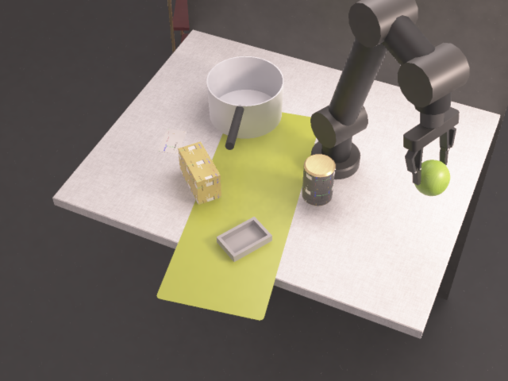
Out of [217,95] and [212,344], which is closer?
[217,95]

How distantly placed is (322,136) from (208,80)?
36.3 centimetres

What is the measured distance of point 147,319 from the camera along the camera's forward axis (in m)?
2.716

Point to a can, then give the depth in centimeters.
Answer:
(318, 179), 184.0 centimeters

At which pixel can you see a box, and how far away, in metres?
(199, 172), 1.879 metres

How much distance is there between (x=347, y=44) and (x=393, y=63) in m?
0.137

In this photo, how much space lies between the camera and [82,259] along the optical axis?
2.889 m

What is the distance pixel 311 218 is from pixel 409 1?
570 mm

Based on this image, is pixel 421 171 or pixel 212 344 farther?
pixel 212 344

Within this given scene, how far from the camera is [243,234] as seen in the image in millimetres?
1850

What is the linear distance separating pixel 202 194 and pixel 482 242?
56.42 inches

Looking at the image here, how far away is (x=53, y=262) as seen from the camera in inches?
113.46

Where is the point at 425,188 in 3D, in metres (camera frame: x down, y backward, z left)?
(-0.004, -1.684, -0.364)

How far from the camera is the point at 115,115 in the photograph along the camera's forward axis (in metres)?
3.413

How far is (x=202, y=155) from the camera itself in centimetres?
191.6

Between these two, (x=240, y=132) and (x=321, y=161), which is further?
(x=240, y=132)

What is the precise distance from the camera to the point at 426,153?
2.033 m

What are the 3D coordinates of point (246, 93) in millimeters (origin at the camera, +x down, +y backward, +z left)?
(-268, -2187, 21)

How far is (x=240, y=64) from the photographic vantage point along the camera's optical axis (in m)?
2.134
